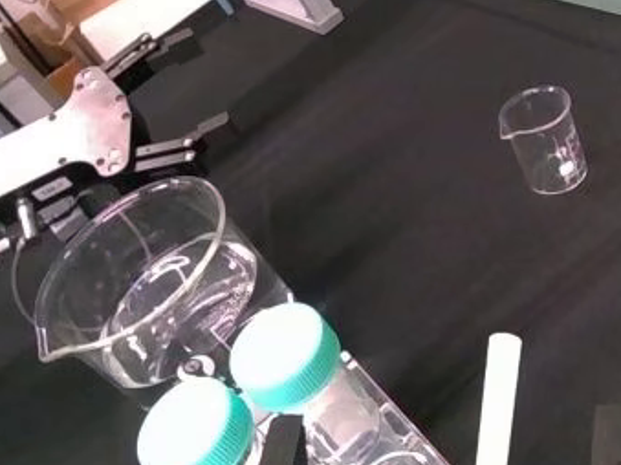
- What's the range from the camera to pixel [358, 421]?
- About 26.0 cm.
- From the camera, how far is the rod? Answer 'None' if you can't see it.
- About 15.2 cm.
